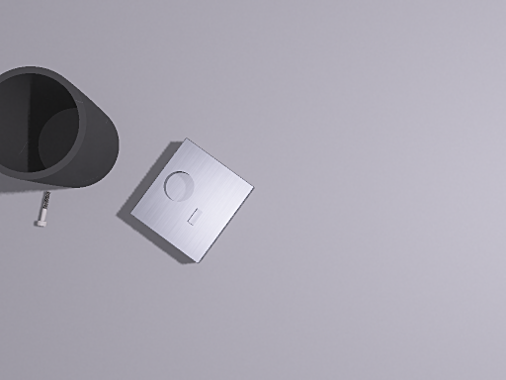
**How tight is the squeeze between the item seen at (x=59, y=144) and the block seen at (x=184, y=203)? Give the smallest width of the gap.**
3.7 cm.

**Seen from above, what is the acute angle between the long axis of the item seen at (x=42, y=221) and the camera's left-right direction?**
80 degrees.

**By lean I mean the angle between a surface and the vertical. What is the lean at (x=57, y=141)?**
90 degrees.

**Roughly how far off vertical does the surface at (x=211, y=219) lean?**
90 degrees.

